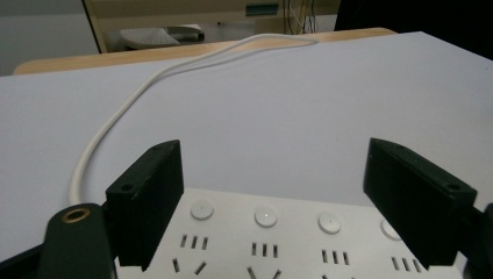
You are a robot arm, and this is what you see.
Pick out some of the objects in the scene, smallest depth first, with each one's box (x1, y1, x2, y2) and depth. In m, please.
white power strip: [117, 188, 462, 279]; 0.153 m
white power cable: [69, 34, 319, 205]; 0.200 m

